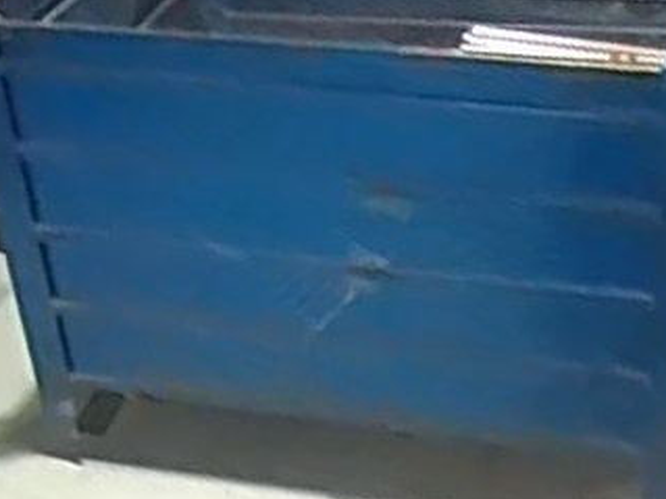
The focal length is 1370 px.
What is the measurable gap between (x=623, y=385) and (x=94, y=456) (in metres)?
0.803

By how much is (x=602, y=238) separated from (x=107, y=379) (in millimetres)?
762

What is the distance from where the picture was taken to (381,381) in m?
1.876

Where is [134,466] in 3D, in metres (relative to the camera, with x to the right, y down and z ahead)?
(-0.294, 0.322, 2.031)

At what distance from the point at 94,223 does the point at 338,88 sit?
0.388m

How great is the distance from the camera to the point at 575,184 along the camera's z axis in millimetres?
1637

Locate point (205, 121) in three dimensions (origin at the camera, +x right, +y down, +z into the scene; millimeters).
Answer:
(-162, -162, 1762)

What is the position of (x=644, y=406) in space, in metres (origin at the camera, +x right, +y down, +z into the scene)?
(0.385, 0.194, 1.681)

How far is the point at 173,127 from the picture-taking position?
1.765 metres

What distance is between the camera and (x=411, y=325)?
1807 millimetres

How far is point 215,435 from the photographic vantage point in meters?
2.007

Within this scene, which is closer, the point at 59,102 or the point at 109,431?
the point at 59,102

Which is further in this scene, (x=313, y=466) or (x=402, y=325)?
(x=313, y=466)

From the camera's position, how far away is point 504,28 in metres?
2.137

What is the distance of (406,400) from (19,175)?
0.595 meters

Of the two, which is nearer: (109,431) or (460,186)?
(460,186)

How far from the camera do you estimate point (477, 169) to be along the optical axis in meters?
1.697

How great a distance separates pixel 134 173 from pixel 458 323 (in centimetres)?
46.5

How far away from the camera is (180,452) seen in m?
2.019

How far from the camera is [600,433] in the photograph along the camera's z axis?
5.752 feet

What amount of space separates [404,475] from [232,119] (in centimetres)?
57.1
